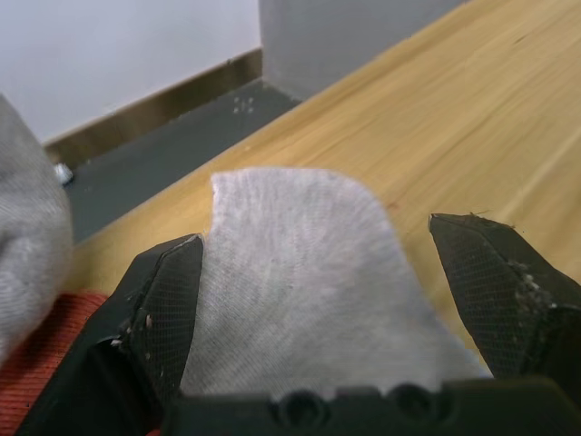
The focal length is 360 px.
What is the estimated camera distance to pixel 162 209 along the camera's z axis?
0.458 ft

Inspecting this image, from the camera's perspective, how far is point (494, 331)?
74mm

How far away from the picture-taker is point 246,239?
0.12 meters

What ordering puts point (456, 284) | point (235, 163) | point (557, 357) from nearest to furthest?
point (557, 357) < point (456, 284) < point (235, 163)

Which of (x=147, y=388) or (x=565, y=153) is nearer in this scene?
(x=147, y=388)

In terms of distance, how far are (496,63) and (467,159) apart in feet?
0.28

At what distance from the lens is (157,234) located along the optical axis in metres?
0.13

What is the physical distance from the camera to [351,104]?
19.3cm

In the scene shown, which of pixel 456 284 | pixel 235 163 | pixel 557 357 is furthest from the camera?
pixel 235 163

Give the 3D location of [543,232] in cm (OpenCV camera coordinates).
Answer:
(10.3, 0.8, 14.5)

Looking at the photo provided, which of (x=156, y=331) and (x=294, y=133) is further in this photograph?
(x=294, y=133)

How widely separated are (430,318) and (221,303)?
0.213 ft

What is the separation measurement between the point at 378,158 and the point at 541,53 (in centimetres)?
14.2

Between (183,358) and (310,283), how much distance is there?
0.144 ft

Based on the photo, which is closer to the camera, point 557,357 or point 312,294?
point 557,357

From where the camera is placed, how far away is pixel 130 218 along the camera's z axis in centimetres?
13.8

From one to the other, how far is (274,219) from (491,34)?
21.1cm

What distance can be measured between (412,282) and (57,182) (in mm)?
111

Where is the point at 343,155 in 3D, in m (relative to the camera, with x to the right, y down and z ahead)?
(0.023, -0.028, 0.169)

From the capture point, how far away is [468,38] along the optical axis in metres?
0.23

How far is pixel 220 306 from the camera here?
0.338ft

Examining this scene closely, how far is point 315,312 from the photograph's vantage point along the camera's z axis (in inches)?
4.17

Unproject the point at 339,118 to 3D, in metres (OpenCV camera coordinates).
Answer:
(0.023, -0.050, 0.186)
